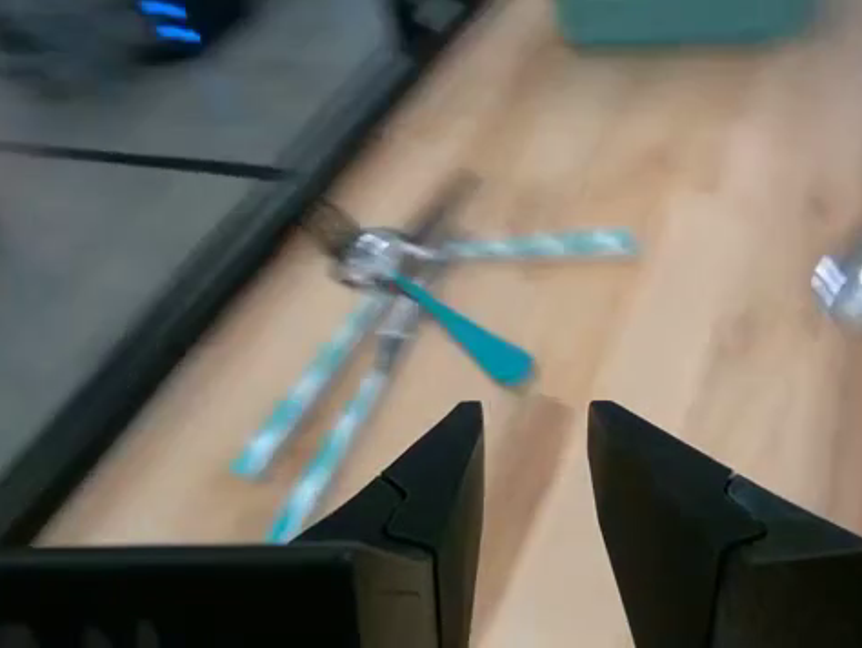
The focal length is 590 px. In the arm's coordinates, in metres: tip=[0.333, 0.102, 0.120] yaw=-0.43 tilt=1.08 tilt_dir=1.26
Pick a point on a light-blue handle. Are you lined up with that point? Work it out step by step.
Light-blue handle: at (502, 359)
Where the gripper would land if lowered vertically: (594, 618)
Error right in the picture ≈ -0.029 m
Error up in the picture ≈ 0.116 m
Picture right, in the arm's axes = (cos(yaw), sin(yaw)) = (cos(-0.43), sin(-0.43)) = (0.909, -0.417)
Picture up, in the arm's axes = (-sin(yaw), cos(yaw)) = (0.417, 0.909)
Move = error right × picture right + error up × picture up = -0.029 × (0.909, -0.417) + 0.116 × (0.417, 0.909) = (0.022, 0.118) m
Goal = tip + move = (0.333, 0.102) + (0.022, 0.118) = (0.355, 0.220) m
Length of the move = √(0.022² + 0.118²) = 0.120 m
Lined up (within 0.02 m)? 0.120 ≥ 0.02, so no
